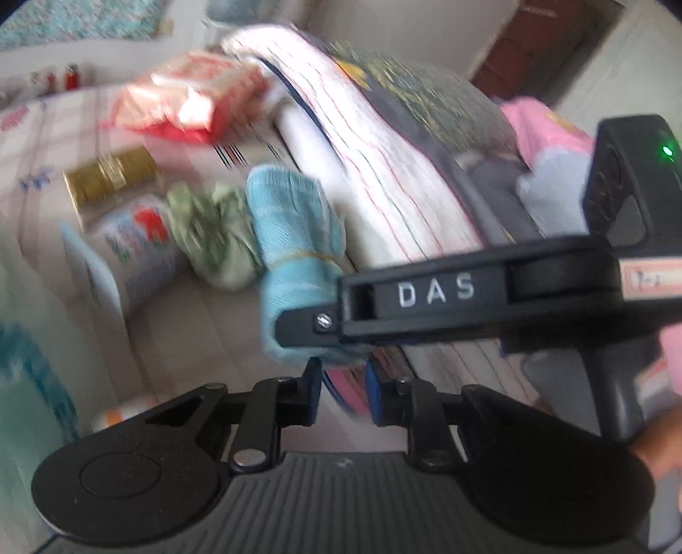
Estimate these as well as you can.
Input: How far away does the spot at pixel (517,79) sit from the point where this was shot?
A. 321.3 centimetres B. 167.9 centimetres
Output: B
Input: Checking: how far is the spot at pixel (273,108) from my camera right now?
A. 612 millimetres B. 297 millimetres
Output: B
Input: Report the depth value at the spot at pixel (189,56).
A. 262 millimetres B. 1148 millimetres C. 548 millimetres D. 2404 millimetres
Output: A
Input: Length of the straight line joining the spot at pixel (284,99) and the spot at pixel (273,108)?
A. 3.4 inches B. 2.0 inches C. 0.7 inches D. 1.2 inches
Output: C
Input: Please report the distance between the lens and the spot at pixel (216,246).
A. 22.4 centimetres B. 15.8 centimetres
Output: B
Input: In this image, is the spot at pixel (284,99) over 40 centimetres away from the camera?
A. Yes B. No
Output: B
